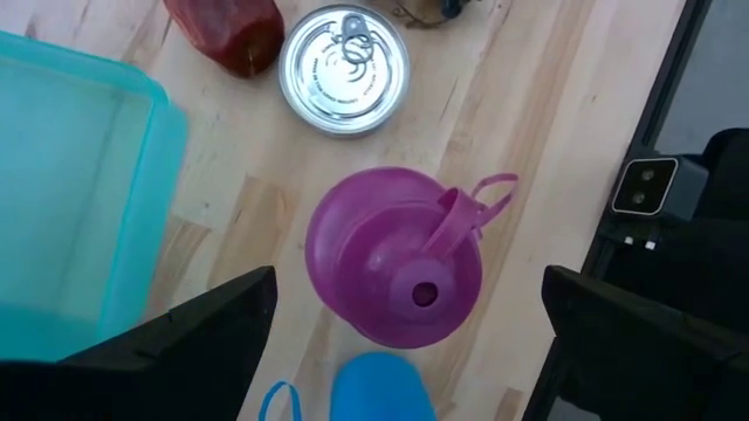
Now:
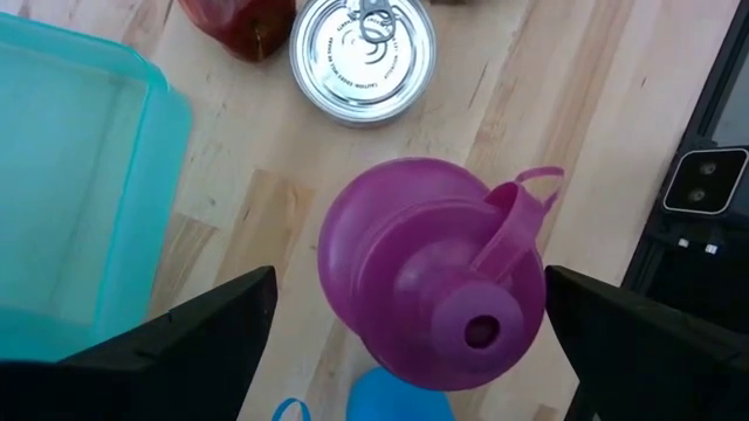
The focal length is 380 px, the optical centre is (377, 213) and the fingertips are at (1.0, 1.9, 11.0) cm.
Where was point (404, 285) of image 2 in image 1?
[372, 267]
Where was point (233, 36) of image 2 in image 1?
[228, 57]
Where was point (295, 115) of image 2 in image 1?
[283, 126]
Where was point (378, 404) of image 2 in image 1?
[360, 386]
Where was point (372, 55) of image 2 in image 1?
[353, 74]
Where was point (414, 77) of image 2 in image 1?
[391, 94]
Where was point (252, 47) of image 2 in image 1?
[245, 66]
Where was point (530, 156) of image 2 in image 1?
[495, 163]
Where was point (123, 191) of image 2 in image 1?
[128, 197]
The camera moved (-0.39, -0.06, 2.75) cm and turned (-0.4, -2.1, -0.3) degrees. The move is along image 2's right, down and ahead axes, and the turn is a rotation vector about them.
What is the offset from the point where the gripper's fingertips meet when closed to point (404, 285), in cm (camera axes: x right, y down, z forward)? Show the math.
In image 1: (372, 267)
Lens distortion: small
Corrected for the turn = (372, 267) rotated by (0.4, 2.1, 0.3) degrees = (386, 264)
Shift in y = 264 - 285 = -21 px
Pixels from centre = 264 - 213 = 51 px
Depth = (focal length * move down - pixels from centre * move ahead) / shift = (380 * (-0.06) - 51 * 2.75) / (-21) = (-22.8 - 140.25) / (-21) = -163.05 / (-21) = 7.8 cm
Right of the camera = (x - centre x) * depth / focal length = (404 - 377) * 7.8 / 380 = 0.6 cm
Down from the camera = (y - centre y) * depth / focal length = (285 - 213) * 7.8 / 380 = 1.5 cm
Offset = (right, down, depth) - fingertips = (0.6, 1.5, 7.8) - (1.0, 1.9, 11.0) = (-0.4, -0.4, -3.2) cm
Would the fingertips close on that exact spot? maybe
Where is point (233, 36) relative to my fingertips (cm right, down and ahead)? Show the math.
In image 1: (228, 57)
Lens distortion: small
Corrected for the turn = (228, 57) rotated by (0.4, 2.1, 0.3) degrees = (244, 55)
Shift in y = 55 - 36 = 19 px
Pixels from centre = 55 - 213 = -158 px
Depth = (focal length * move down - pixels from centre * move ahead) / shift = (380 * (-0.06) - (-158) * 2.75) / 19 = (-22.8 - (-434.5)) / 19 = 411.7 / 19 = 21.7 cm
Right of the camera = (x - centre x) * depth / focal length = (233 - 377) * 21.7 / 380 = -8.2 cm
Down from the camera = (y - centre y) * depth / focal length = (36 - 213) * 21.7 / 380 = -10.1 cm
Offset = (right, down, depth) - fingertips = (-8.2, -10.1, 21.7) - (1.0, 1.9, 11.0) = (-9.2, -12.0, 10.7) cm
Would the fingertips close on that exact spot? no
